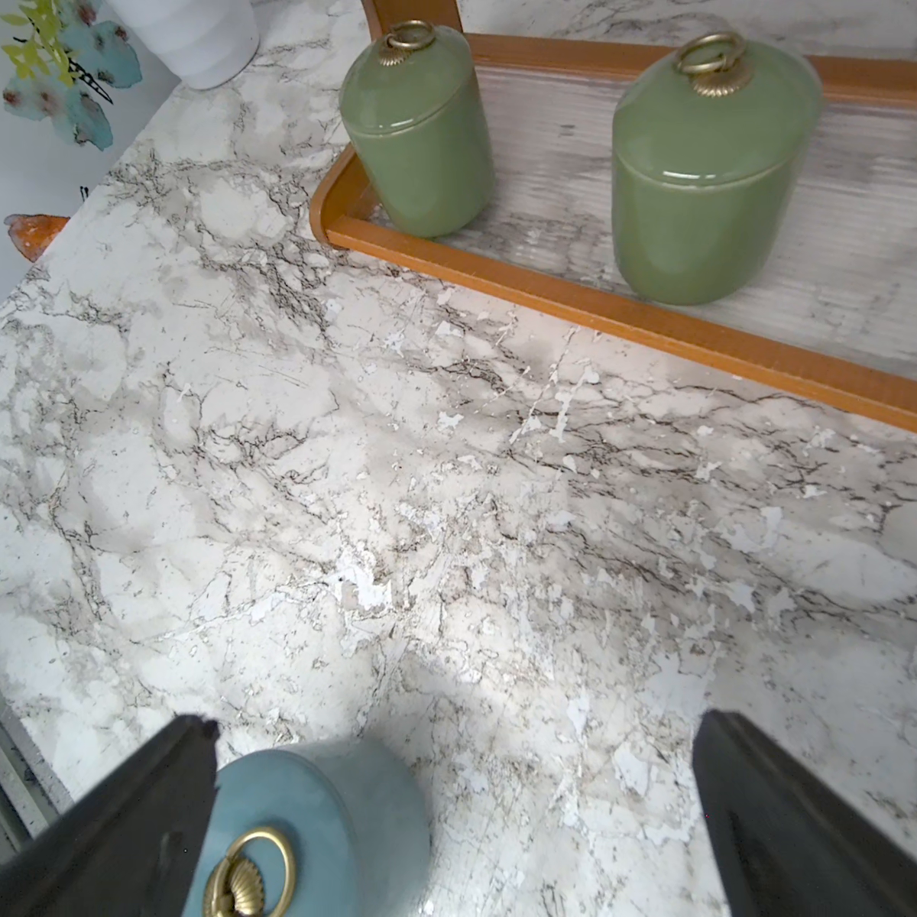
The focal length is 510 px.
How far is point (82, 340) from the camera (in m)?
0.425
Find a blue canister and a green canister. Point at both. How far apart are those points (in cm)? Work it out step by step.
Blue canister: pixel (319, 813), depth ~ 16.2 cm
Green canister: pixel (410, 87), depth ~ 25.2 cm
Offset across the image ~ 27.5 cm
Depth offset = 25.2 - 16.2 = 9.0 cm
Distance = sqrt(offset across the image**2 + depth offset**2) = sqrt(27.5**2 + 9.0**2) = 28.9 cm
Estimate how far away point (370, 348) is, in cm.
32.9
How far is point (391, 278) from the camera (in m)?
0.346
